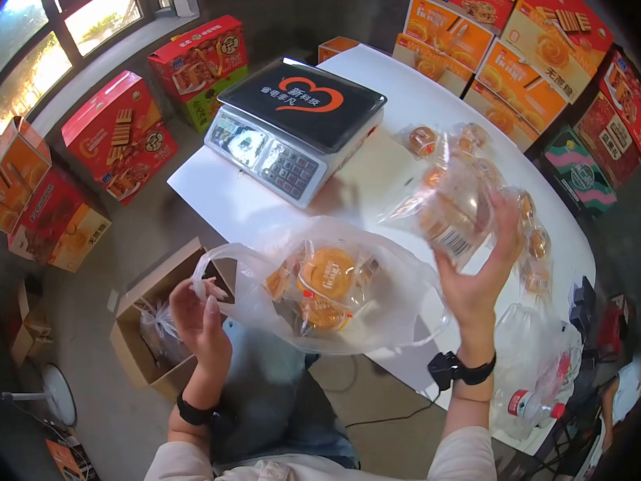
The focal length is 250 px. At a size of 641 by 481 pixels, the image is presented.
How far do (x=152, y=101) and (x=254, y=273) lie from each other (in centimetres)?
99.2

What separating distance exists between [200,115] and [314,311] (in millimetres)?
1143

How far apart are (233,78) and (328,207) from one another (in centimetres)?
102.0

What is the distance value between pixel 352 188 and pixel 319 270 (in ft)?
0.802

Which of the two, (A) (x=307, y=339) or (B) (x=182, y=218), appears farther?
(B) (x=182, y=218)

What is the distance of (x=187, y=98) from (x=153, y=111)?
7.16 inches

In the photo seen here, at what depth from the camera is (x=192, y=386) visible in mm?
260

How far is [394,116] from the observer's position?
25.70 inches

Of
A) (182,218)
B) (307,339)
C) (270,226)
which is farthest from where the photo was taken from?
(182,218)

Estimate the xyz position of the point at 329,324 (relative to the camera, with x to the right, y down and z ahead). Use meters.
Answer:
(0.016, 0.135, 0.381)

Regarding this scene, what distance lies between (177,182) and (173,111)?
888mm

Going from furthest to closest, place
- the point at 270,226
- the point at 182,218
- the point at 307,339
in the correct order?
the point at 182,218 > the point at 270,226 > the point at 307,339

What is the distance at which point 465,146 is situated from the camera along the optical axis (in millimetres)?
533

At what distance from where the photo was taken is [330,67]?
696 mm

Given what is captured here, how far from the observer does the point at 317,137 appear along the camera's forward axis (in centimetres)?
45.1

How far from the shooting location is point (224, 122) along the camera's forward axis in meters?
0.513

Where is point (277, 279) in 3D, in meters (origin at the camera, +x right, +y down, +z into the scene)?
(-0.066, 0.060, 0.375)

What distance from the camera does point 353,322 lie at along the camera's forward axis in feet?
1.472

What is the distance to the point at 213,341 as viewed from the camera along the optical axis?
22.8 centimetres

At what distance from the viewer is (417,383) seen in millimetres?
427

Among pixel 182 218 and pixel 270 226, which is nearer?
pixel 270 226

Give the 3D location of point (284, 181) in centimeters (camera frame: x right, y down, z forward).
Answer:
(-7.2, -12.1, 48.9)
